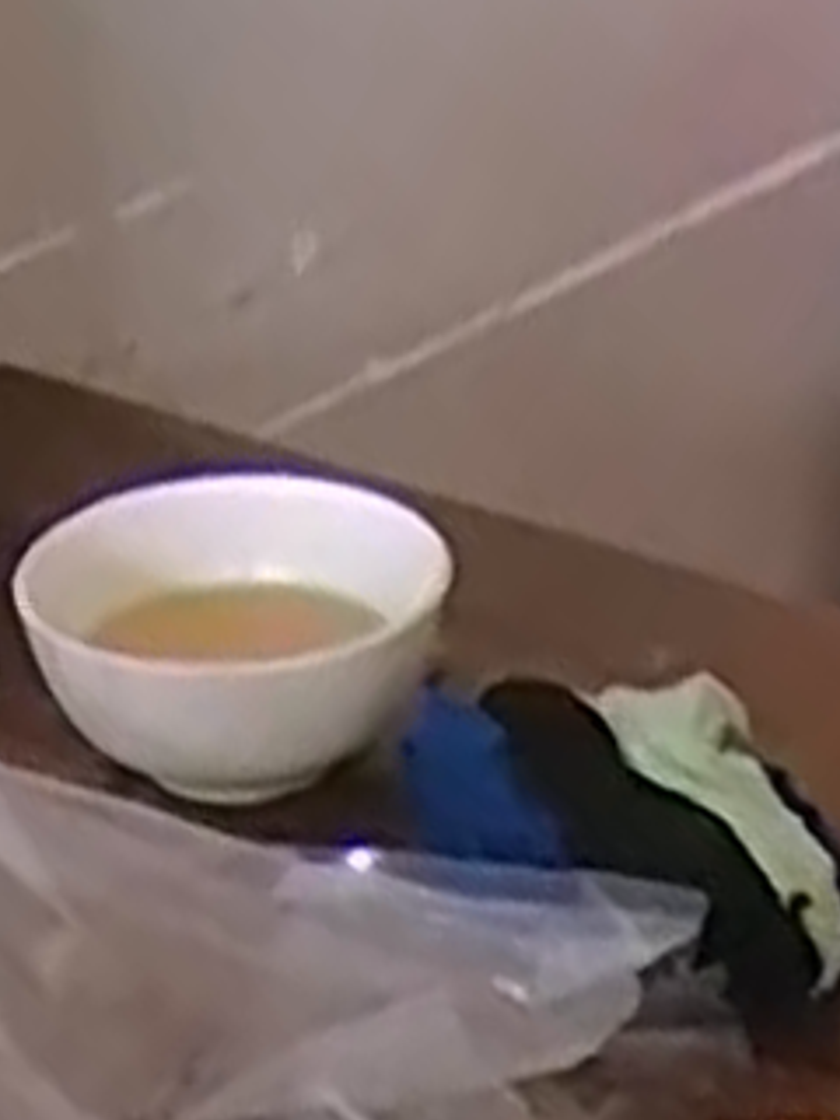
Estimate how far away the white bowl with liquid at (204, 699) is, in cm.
64.6
